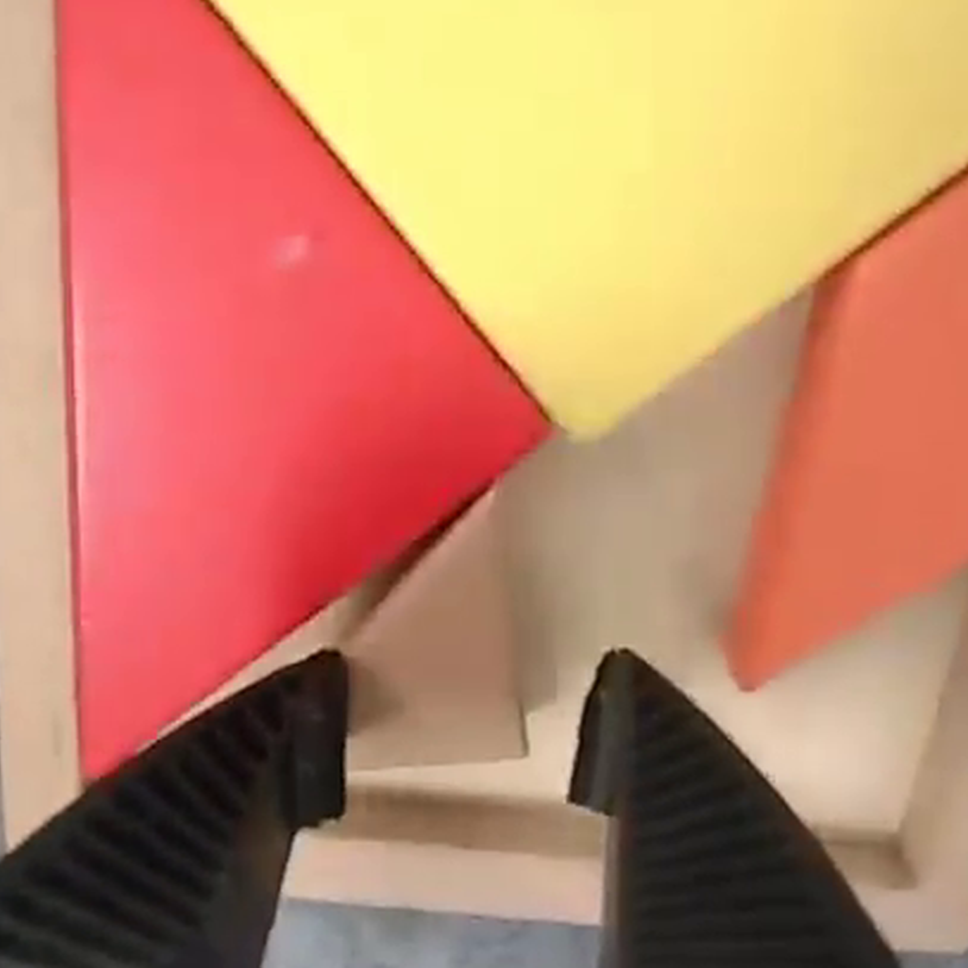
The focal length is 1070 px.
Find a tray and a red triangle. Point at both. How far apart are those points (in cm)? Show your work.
Tray: at (8, 417), depth: about 11.0 cm
Red triangle: at (222, 417), depth: about 10.8 cm
Difference across the image: about 2.2 cm
Depth difference = 11.0 - 10.8 = 0.2 cm
Distance = sqrt(difference across the image^2 + depth difference^2) = sqrt(2.2^2 + 0.2^2) = 2.2 cm
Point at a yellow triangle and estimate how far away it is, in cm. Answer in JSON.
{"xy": [648, 134], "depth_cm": 9.8}
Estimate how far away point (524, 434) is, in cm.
10.9
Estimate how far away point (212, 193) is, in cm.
10.1
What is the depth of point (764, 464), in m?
0.12
